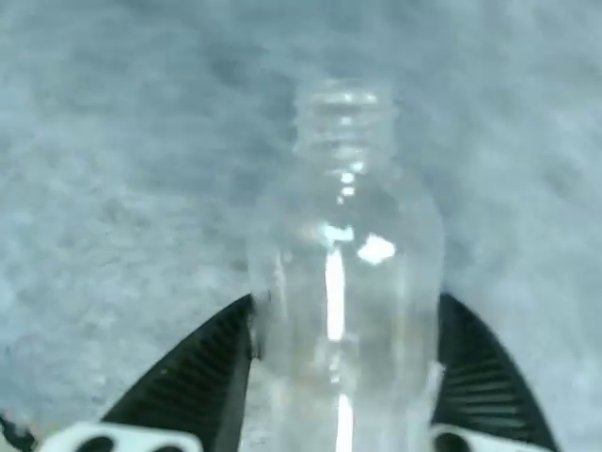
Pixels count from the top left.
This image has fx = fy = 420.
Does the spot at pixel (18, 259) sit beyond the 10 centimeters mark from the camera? Yes.
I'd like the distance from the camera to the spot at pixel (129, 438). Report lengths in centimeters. 7.4 centimeters.
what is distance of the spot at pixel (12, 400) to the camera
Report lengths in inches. 7.1 inches.
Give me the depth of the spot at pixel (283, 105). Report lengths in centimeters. 10.0 centimeters.
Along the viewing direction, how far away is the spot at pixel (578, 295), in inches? 4.5 inches.
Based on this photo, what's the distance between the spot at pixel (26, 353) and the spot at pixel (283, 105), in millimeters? 144 millimeters.
